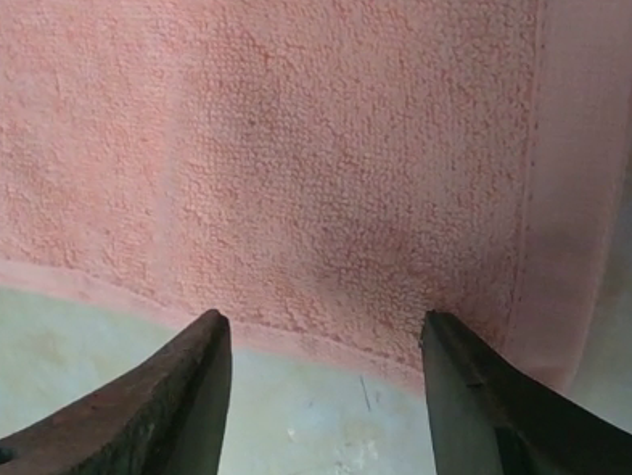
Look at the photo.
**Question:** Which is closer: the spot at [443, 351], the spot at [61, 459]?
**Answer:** spot at [61, 459]

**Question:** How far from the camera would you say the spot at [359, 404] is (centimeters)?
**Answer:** 18.0

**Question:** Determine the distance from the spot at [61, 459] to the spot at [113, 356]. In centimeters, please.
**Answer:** 16.2

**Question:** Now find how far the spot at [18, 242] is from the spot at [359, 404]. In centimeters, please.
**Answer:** 12.1

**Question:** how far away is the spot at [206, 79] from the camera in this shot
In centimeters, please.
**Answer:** 16.6

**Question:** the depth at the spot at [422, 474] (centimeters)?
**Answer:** 17.7

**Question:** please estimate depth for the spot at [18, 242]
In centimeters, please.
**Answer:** 22.3

